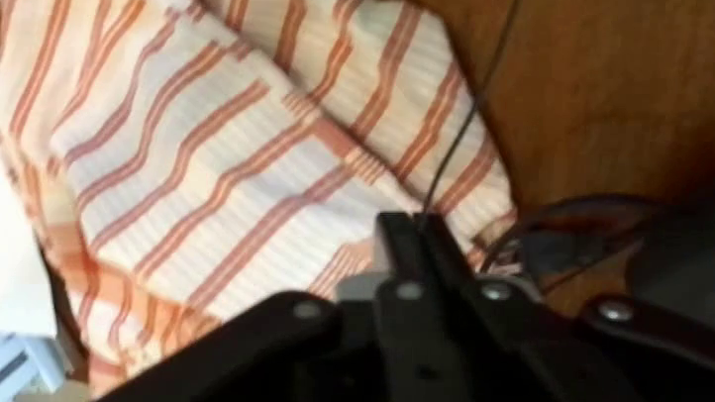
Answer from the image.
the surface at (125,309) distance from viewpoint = 473 millimeters
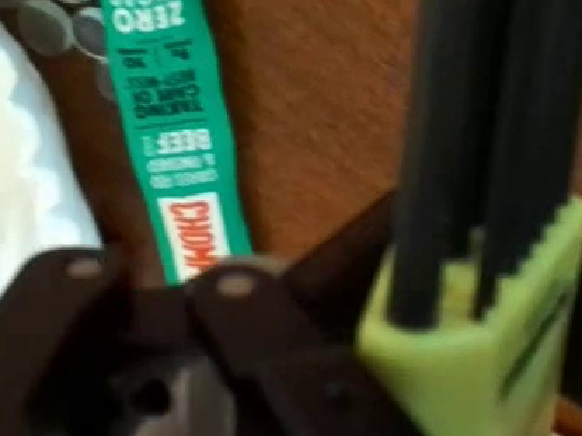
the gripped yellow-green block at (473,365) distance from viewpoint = 115 millimeters
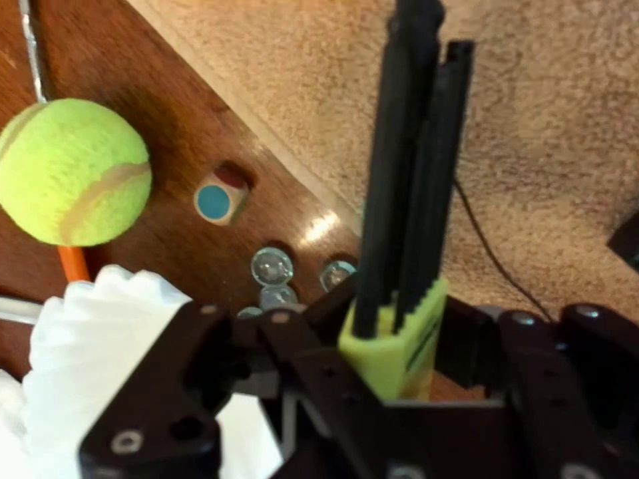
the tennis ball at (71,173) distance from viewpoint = 186 millimeters
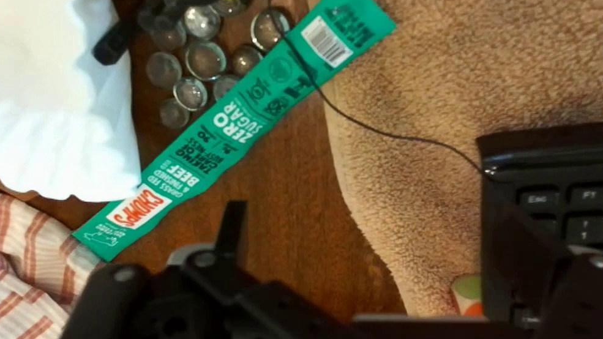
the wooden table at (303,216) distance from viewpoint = 266 millimeters
